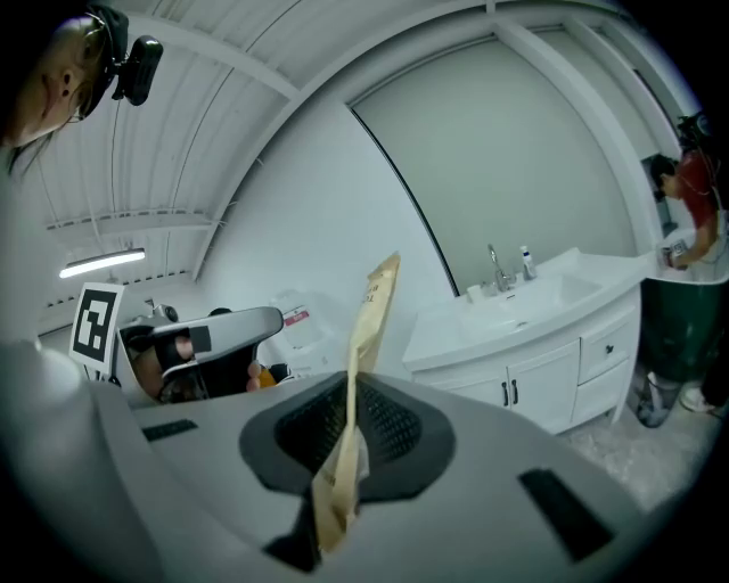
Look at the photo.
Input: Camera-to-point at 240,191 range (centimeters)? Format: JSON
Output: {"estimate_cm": 125.2}
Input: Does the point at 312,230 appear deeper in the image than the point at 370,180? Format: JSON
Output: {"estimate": true}
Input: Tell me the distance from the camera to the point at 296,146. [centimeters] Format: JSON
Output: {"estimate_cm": 97.9}
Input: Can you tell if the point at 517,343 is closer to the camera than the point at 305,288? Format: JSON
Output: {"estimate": true}
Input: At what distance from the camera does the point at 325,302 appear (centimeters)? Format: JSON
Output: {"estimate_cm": 122.2}
